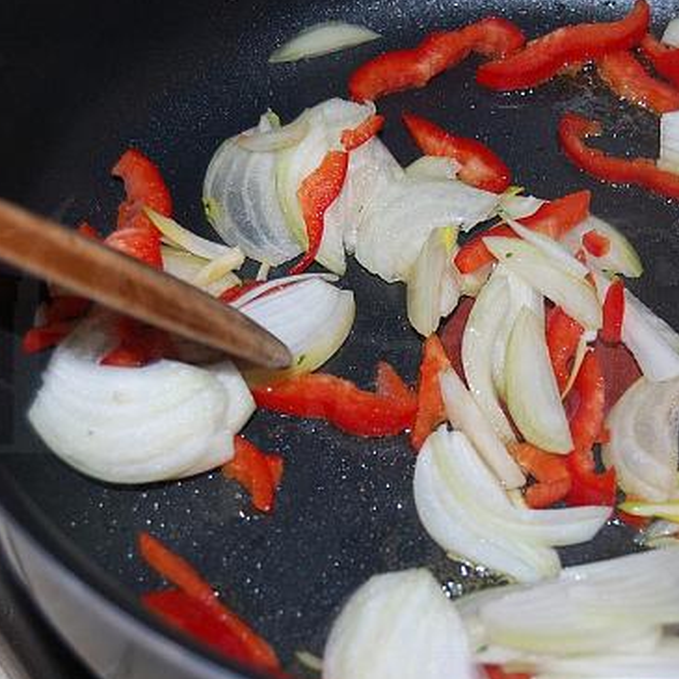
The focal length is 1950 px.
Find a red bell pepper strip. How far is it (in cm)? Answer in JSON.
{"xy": [432, 58], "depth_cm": 53.5}
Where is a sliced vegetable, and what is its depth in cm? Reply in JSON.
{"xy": [611, 599], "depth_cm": 42.6}
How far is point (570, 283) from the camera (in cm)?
48.1
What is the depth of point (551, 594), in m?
0.428
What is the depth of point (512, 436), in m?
0.467
